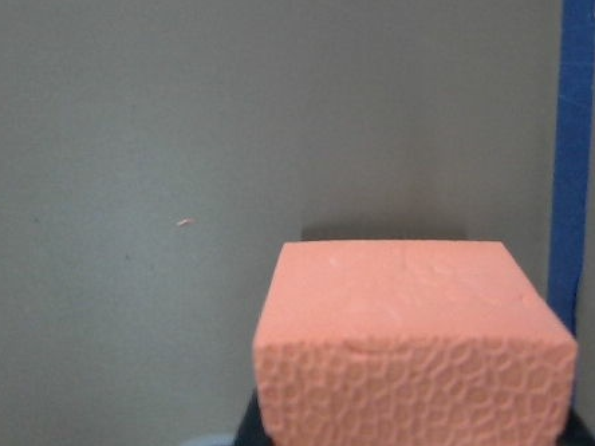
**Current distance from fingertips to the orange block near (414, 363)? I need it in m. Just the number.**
0.042

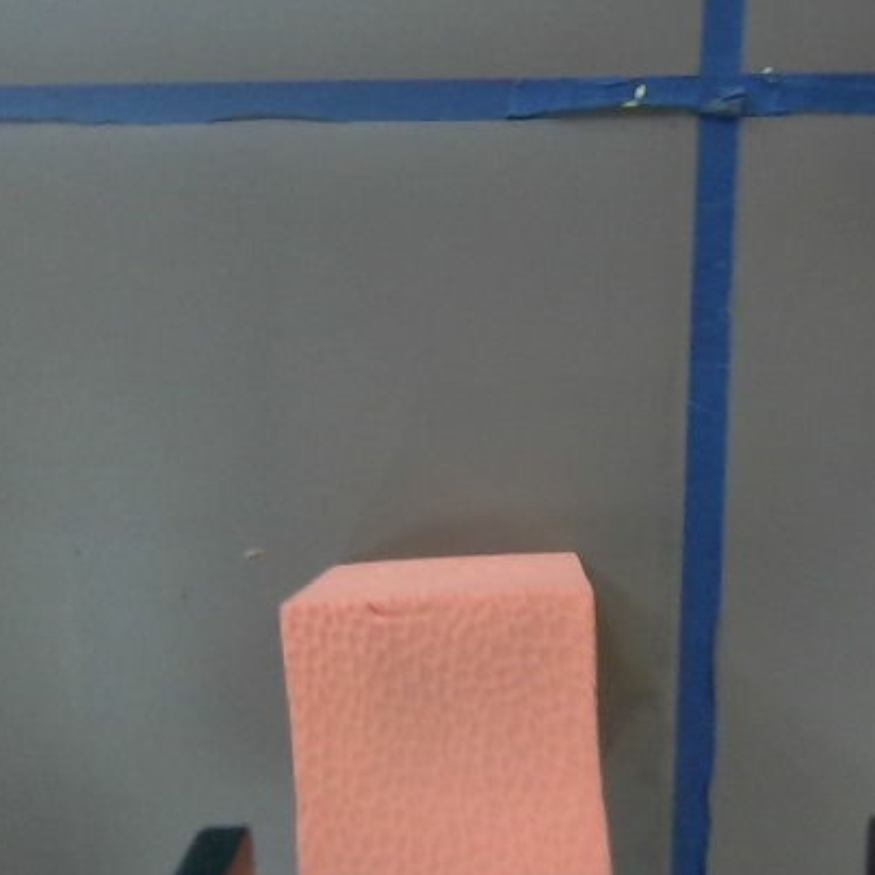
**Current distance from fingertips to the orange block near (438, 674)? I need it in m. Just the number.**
0.040

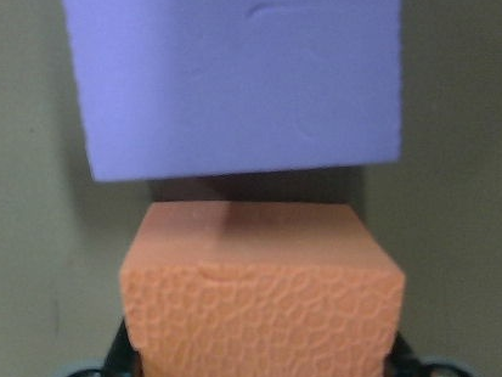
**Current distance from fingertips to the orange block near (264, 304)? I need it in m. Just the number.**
0.038

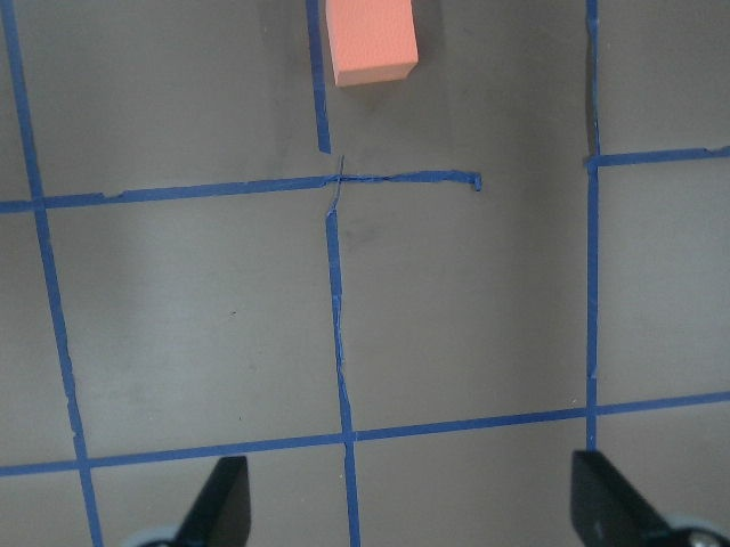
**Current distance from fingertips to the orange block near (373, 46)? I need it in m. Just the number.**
0.318

